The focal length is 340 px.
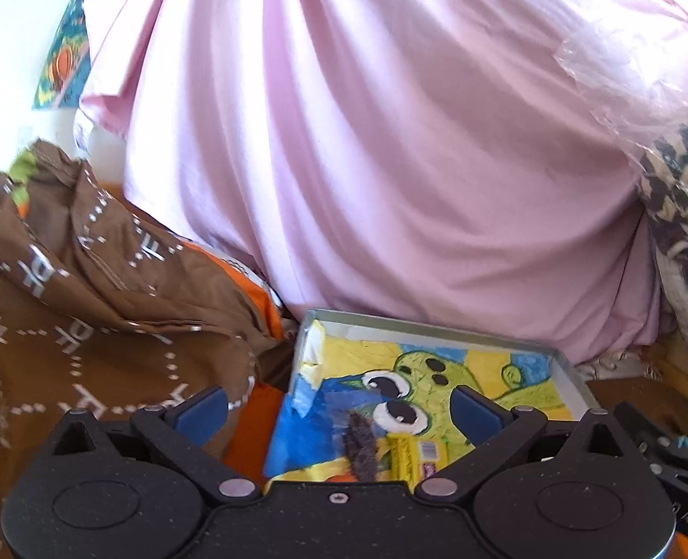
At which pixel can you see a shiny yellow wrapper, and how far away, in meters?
[416, 453], 0.259 meters

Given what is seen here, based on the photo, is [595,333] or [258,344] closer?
[258,344]

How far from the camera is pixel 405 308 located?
1.330 ft

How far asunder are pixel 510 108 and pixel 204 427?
1.556ft

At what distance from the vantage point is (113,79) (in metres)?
0.334

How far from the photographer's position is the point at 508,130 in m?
0.393

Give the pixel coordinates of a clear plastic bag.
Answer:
(631, 80)

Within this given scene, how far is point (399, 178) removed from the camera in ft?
1.315

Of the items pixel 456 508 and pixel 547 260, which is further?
pixel 547 260

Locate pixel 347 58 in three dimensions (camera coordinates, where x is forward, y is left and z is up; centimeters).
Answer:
(36.7, -0.6, 27.7)

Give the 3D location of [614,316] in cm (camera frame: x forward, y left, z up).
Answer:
(43.2, -44.2, -5.1)

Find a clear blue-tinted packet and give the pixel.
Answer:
[331, 407]

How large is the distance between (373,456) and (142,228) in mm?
294

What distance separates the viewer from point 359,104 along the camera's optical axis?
384 mm

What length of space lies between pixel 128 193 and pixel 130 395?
27.4cm

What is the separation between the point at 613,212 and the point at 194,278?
21.86 inches

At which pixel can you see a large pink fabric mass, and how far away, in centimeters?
[381, 172], 40.1 centimeters

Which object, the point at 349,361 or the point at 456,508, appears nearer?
the point at 456,508

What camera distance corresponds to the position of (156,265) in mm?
274

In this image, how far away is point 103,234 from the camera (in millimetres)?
243

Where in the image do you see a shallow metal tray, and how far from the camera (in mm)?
[432, 327], 400 mm

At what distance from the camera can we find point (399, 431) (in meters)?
0.293
